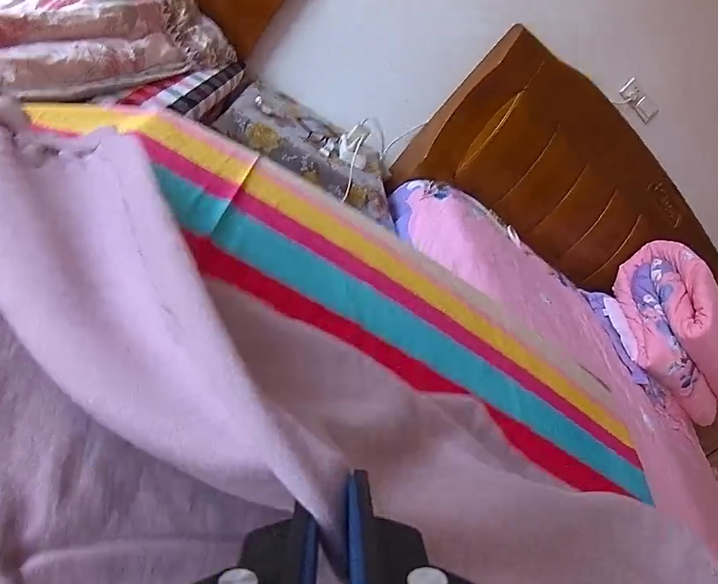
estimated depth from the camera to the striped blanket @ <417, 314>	0.48 m
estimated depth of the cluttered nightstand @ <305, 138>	1.30 m
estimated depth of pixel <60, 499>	0.17 m
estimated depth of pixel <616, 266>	1.71 m
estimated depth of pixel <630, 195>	1.59 m
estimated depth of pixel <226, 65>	1.27 m
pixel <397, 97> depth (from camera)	1.53 m
